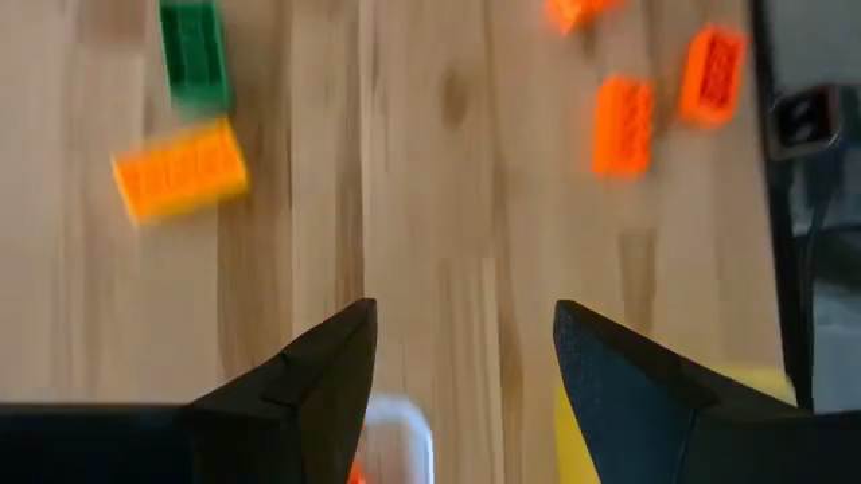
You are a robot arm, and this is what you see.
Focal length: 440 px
Question: In a right-to-left scan of the image, is the green block at (198,81) met before or after the midpoint?
Answer: after

Question: Scanning this photo from top to bottom, which of the green block at (198,81) or the studded orange-yellow block at (175,176) do you reach last?
Answer: the studded orange-yellow block

